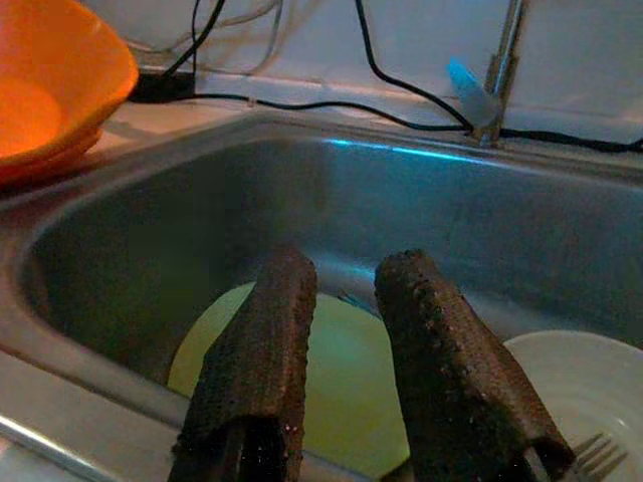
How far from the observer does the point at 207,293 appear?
0.393 meters

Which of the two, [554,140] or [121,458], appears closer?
[121,458]

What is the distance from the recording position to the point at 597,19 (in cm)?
39.3

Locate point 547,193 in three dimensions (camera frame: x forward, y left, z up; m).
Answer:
(0.383, -0.216, 0.040)

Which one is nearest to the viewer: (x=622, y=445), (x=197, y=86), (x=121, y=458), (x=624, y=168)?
(x=121, y=458)

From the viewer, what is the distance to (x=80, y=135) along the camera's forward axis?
27.2cm

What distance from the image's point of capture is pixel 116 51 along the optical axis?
1.002 feet

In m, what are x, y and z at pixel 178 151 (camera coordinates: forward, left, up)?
(0.365, 0.129, 0.076)

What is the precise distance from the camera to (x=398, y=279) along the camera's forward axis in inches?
3.57

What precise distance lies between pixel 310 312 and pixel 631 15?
1.572ft

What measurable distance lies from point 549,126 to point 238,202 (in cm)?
35.0

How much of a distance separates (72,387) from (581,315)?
0.433 meters

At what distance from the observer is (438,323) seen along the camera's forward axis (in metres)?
0.071

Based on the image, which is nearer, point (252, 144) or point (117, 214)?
point (117, 214)

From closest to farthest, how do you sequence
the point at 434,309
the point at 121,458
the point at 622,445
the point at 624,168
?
the point at 434,309 < the point at 121,458 < the point at 622,445 < the point at 624,168

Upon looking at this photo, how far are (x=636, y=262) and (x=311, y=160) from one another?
0.324m

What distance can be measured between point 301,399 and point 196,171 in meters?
0.325

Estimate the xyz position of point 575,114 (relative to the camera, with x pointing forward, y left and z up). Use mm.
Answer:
(436, -277, 131)

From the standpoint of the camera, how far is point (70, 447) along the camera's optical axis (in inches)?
4.33

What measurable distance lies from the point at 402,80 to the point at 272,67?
0.176 m

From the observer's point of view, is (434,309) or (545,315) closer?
(434,309)

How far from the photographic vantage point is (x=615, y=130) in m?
0.426

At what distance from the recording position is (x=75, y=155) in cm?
28.4
